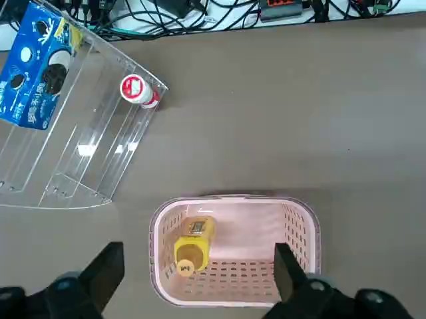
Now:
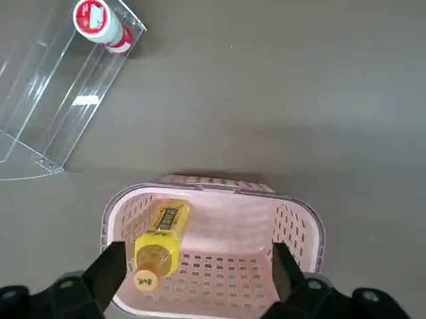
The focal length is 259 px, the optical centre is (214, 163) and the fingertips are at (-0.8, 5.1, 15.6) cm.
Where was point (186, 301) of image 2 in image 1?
[218, 294]
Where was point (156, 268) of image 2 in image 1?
[193, 260]
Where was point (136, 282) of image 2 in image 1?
[179, 269]
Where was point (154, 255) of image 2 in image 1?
[190, 251]
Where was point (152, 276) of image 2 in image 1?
[190, 263]
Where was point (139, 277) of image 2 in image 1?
[180, 265]
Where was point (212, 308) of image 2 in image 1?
[239, 297]
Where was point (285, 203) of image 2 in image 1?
[289, 206]
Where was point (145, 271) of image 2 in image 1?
[184, 260]
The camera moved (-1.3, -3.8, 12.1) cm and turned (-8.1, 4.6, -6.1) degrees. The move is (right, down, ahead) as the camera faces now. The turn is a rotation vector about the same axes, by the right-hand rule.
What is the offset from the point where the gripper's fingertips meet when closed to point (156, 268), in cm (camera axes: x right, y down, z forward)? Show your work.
In image 1: (193, 260)
Lens distortion: small
With the camera's turn undone = (193, 260) rotated by (8.1, -4.6, 6.1) degrees = (165, 217)
Disparity in y = 217 - 268 = -51 px
Pixels from centre = 217 - 163 = 54 px
Depth = (focal length * move down - pixels from centre * move ahead) / disparity = (259 * (-3.8) - 54 * 12.1) / (-51) = (-984.2 - 653.4) / (-51) = -1637.6 / (-51) = 32.1 cm
Right of the camera: about -7.2 cm
Down from the camera: about 13.3 cm
From the fingertips = (right, down, depth) - fingertips = (-7.2, 13.3, 32.1) - (-0.8, 5.1, 15.6) = (-6.4, 8.2, 16.5) cm
Between the fingers? no
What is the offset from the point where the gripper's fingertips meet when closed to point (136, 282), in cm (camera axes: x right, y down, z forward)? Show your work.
In image 1: (179, 269)
Lens distortion: small
With the camera's turn undone = (179, 269) rotated by (8.1, -4.6, 6.1) degrees = (151, 224)
Disparity in y = 224 - 282 = -58 px
Pixels from centre = 224 - 163 = 61 px
Depth = (focal length * move down - pixels from centre * move ahead) / disparity = (259 * (-3.8) - 61 * 12.1) / (-58) = (-984.2 - 738.1) / (-58) = -1722.3 / (-58) = 29.7 cm
Right of the camera: about -9.0 cm
Down from the camera: about 13.9 cm
From the fingertips = (right, down, depth) - fingertips = (-9.0, 13.9, 29.7) - (-0.8, 5.1, 15.6) = (-8.2, 8.8, 14.1) cm
Between the fingers? no
